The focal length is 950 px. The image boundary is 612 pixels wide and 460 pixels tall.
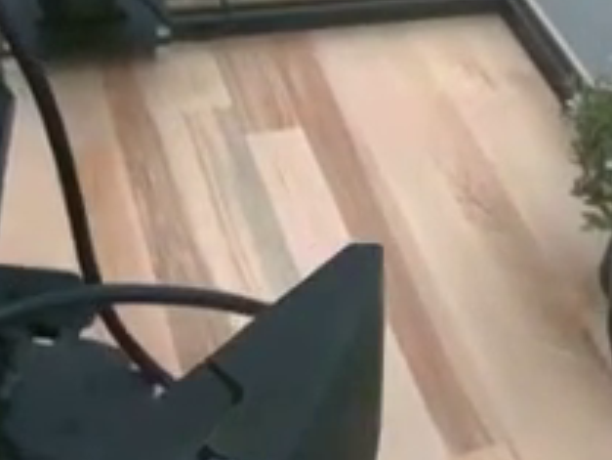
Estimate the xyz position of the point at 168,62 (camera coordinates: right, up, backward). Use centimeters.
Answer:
(-10.3, 12.8, -72.8)

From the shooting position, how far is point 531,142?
737 mm

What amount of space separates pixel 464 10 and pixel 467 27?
0.067ft

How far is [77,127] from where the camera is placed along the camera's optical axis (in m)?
0.674

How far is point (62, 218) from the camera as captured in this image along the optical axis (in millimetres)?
624

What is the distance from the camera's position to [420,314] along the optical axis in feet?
2.031

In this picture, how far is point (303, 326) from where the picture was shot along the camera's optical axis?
83 millimetres

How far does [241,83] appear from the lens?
2.386 ft

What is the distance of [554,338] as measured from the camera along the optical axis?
623 mm

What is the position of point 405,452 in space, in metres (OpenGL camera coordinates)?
(0.059, -0.126, -0.558)

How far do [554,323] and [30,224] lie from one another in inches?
13.55

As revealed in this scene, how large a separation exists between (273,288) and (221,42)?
0.771ft

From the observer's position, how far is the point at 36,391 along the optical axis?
1.229ft

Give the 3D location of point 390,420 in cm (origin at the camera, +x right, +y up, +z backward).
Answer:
(5.1, -11.0, -56.8)

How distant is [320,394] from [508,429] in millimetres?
531

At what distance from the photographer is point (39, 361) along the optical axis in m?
0.383

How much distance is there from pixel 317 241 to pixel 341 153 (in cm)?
8.5

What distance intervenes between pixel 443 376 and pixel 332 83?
262 mm
